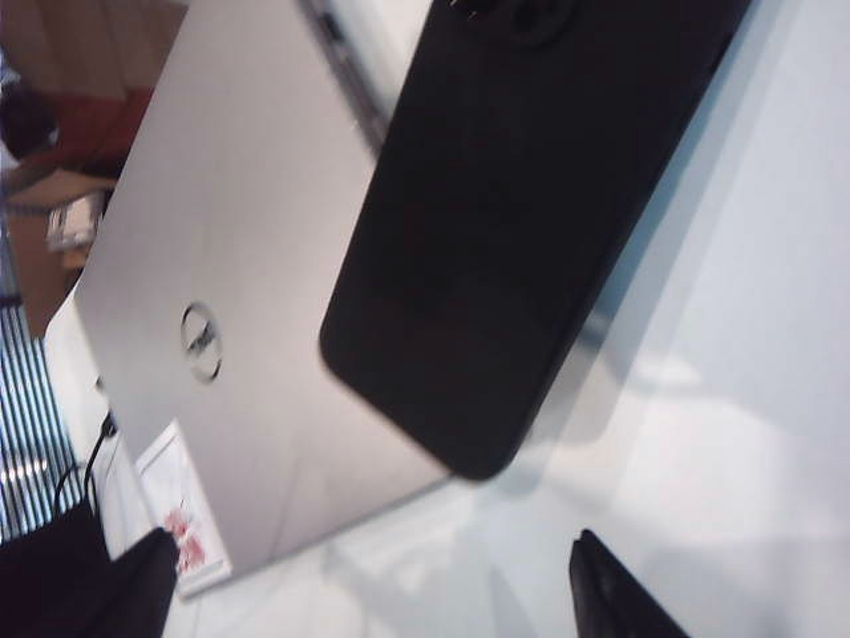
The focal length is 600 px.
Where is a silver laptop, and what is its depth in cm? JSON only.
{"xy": [210, 275], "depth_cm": 29.7}
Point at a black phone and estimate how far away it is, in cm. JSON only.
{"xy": [545, 112], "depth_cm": 16.2}
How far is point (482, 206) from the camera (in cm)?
17.4
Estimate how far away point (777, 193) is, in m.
0.14
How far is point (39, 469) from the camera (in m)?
1.92
